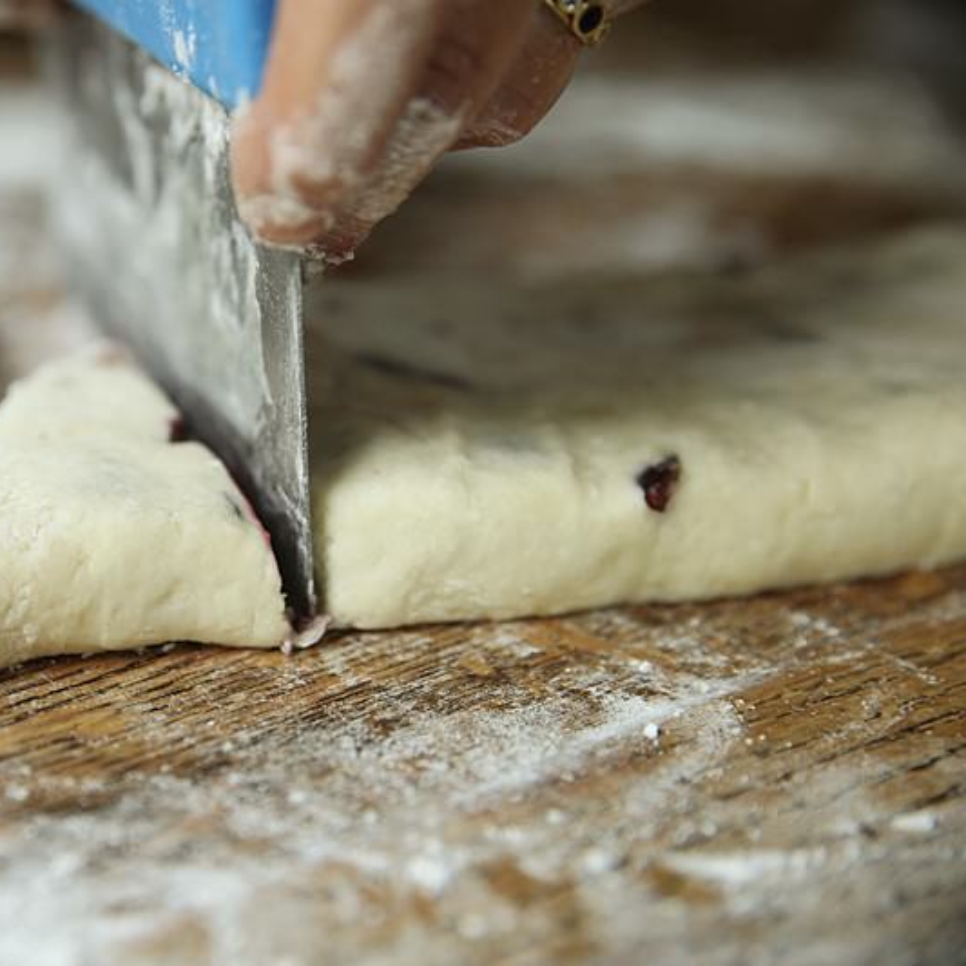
The wedge of dough at column 62, row 544 is how far from the metal blade at column 187, row 272? Use a full sentence.
Answer:
A straight line from the metal blade at column 187, row 272 to the wedge of dough at column 62, row 544 would be 65 millimeters long.
